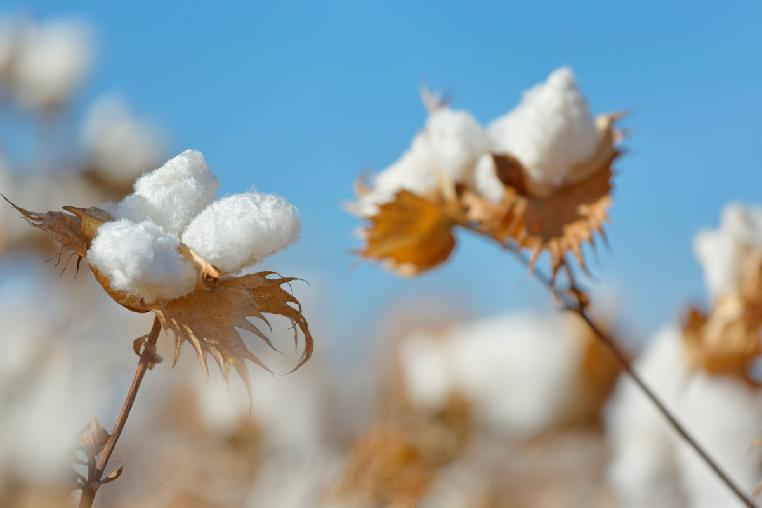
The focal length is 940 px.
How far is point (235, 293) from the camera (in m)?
0.258
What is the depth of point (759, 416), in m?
0.515
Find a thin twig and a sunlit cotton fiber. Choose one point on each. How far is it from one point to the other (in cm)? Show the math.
Thin twig: pixel (632, 374), depth ≈ 36.2 cm
Sunlit cotton fiber: pixel (548, 129), depth ≈ 38.7 cm
Difference in the image plane ≈ 10.2 cm
Depth difference = 38.7 − 36.2 = 2.5 cm
Distance = √(difference in the image plane² + depth difference²) = √(10.2² + 2.5²) = 10.5 cm
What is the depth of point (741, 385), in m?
0.498
